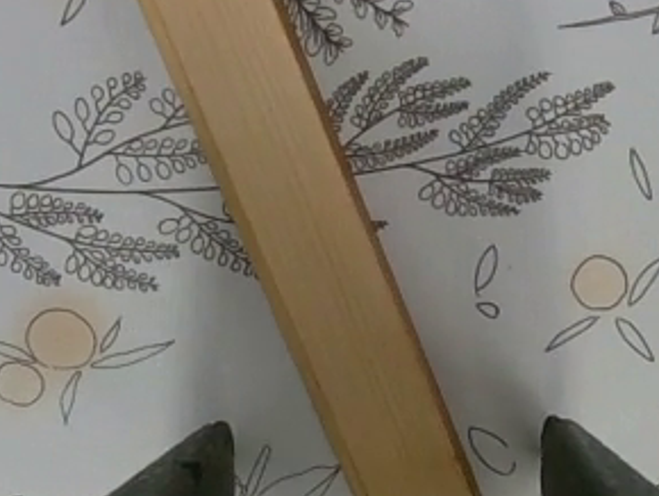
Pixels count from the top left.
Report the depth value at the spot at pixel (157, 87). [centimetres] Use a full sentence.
The spot at pixel (157, 87) is at a depth of 14.5 centimetres.
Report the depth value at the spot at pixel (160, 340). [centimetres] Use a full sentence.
In camera coordinates, the spot at pixel (160, 340) has a depth of 15.0 centimetres.
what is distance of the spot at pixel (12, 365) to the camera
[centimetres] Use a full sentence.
Measured from the camera, the spot at pixel (12, 365) is 15.3 centimetres away.
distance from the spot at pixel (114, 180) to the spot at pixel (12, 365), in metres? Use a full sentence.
As the crow flies, the spot at pixel (114, 180) to the spot at pixel (12, 365) is 0.036 metres.
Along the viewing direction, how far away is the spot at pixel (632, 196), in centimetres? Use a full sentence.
The spot at pixel (632, 196) has a depth from the camera of 14.2 centimetres.
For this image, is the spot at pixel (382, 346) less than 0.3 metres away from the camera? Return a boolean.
True
